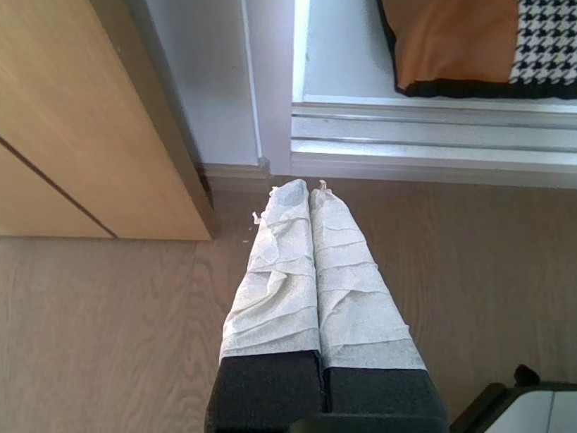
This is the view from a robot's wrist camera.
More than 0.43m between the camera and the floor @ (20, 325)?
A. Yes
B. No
A.
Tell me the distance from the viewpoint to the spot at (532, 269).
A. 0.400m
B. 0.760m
B.
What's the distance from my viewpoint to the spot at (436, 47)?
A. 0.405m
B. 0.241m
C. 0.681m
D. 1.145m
C.
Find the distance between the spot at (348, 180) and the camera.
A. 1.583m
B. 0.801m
B.
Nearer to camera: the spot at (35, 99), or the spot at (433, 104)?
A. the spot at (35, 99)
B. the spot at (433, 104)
A.
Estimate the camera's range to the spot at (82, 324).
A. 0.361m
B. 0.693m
B.
